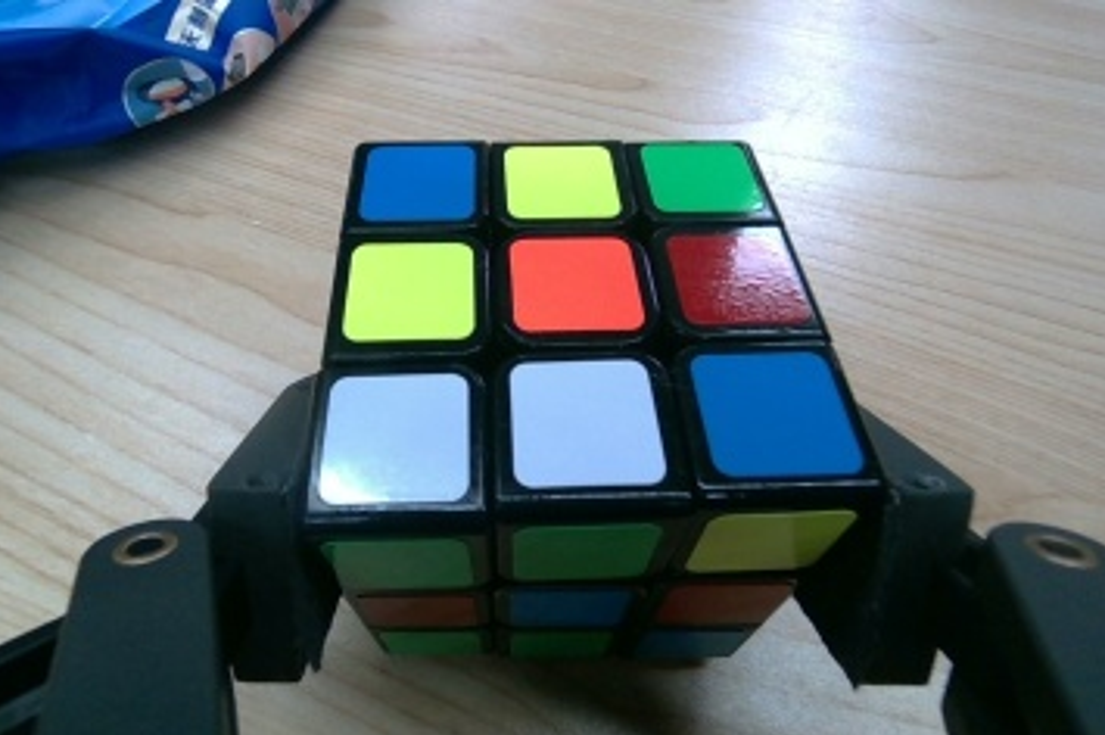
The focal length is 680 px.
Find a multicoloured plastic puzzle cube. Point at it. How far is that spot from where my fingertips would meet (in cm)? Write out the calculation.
Where the fingertips would meet: pixel (552, 413), depth ≈ 11.2 cm
Multicoloured plastic puzzle cube: pixel (596, 462), depth ≈ 6.3 cm
Forward = object depth − fingertip depth = 6.3 − 11.2 = -4.9 cm
Right of the fingertips ≈ 0.0 cm
Down from the fingertips ≈ 0.2 cm
Straight-line distance = √(forward² + right² + down²) = √((-4.9)² + 0.0² + 0.2²) = 4.9 cm
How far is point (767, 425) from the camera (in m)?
0.065
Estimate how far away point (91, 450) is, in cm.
12.8
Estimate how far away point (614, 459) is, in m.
0.063
